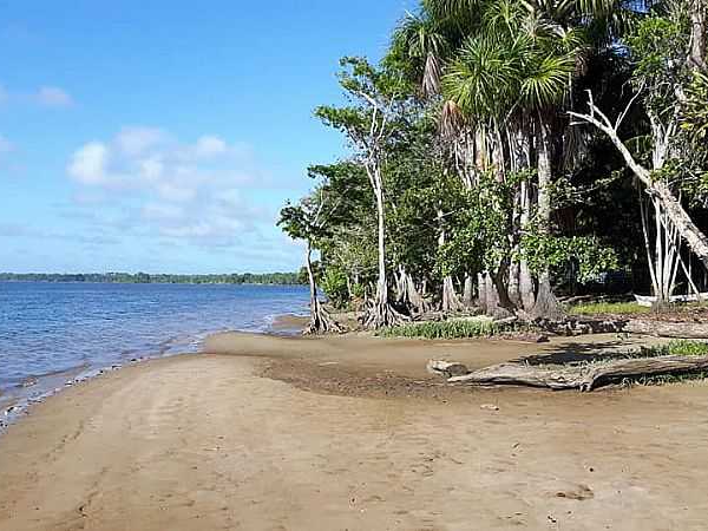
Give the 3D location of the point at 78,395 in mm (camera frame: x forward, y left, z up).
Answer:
(13051, 4971, -2357)

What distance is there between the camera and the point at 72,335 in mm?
29661

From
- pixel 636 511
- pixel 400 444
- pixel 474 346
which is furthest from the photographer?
pixel 474 346

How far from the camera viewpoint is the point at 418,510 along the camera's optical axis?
17.5 feet

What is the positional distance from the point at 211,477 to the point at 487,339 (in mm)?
12912

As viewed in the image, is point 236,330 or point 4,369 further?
point 236,330

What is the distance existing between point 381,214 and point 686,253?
12.4 m

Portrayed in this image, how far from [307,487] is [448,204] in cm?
1630

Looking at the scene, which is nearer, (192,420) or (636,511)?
(636,511)

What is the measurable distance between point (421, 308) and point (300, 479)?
2165 centimetres

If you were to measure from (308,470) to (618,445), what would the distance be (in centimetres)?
301

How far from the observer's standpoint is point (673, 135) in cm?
1825

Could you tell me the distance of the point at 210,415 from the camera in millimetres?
9739

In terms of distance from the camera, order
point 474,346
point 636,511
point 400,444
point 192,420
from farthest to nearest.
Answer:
point 474,346, point 192,420, point 400,444, point 636,511

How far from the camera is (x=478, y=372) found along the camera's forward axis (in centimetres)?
1087

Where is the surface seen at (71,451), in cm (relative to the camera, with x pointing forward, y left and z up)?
(838, 327, -215)

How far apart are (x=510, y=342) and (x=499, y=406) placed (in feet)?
28.5

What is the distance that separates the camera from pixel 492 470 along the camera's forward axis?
20.5ft

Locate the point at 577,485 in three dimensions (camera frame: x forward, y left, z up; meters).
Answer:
(5.67, -1.81, -1.79)

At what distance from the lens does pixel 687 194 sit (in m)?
20.1

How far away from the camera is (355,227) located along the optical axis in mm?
29167

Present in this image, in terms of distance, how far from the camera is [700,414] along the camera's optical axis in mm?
7916

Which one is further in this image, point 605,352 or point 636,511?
point 605,352
